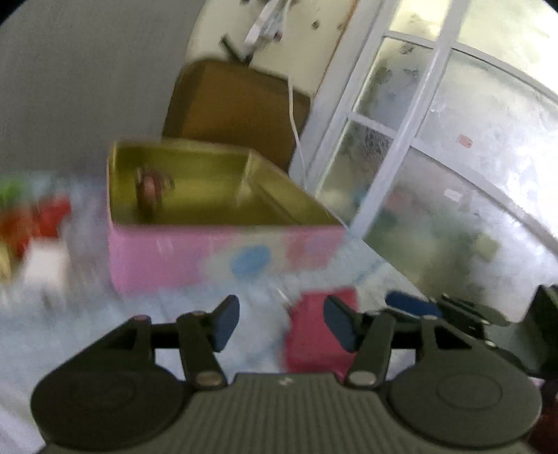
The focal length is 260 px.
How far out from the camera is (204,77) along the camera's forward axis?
15.90 inches

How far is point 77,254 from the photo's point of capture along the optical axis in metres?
0.224

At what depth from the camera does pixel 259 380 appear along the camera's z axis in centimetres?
5.4

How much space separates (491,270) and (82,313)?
0.671 m

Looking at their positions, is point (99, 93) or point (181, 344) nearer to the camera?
point (181, 344)

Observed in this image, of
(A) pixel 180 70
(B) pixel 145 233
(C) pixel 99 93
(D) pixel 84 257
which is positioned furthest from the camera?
(A) pixel 180 70

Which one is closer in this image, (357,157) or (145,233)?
(145,233)

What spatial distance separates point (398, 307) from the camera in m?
0.229

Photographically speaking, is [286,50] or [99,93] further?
[286,50]

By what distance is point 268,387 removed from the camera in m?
0.052

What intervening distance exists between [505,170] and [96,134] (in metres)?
0.785

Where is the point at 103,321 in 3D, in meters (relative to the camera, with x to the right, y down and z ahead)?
(-0.162, 0.072, 0.181)

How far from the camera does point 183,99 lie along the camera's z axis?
0.413 meters

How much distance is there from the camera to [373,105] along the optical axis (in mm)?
597

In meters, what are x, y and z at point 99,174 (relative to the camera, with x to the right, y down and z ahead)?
(-0.351, -0.123, 0.386)

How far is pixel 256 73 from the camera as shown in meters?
0.475

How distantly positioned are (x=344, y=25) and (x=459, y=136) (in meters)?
0.443

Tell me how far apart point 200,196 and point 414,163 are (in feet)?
1.516

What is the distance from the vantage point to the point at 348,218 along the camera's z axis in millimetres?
701

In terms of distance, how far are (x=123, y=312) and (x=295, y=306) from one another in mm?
189

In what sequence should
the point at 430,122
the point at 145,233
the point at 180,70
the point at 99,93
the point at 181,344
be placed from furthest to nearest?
the point at 430,122 > the point at 180,70 > the point at 99,93 > the point at 145,233 > the point at 181,344

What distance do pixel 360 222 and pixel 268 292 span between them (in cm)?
38.7

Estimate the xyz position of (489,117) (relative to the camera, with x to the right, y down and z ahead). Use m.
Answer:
(0.428, -0.256, 0.375)
